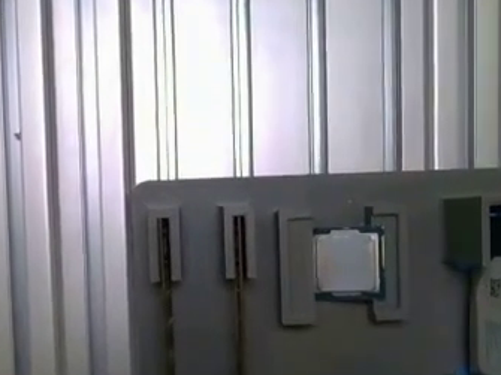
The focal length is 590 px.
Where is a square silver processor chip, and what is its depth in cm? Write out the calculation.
Pixel: (344, 253)
Edges: (316, 262), (380, 262)
Apparent span = 380 - 316 = 64 px
True span ≈ 3.1 cm
Depth = focal length × true span / apparent span = 590 × 3.1 / 64 = 28.6 cm
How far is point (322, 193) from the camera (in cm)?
30.0
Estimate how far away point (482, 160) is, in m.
0.309
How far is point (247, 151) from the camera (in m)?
0.305
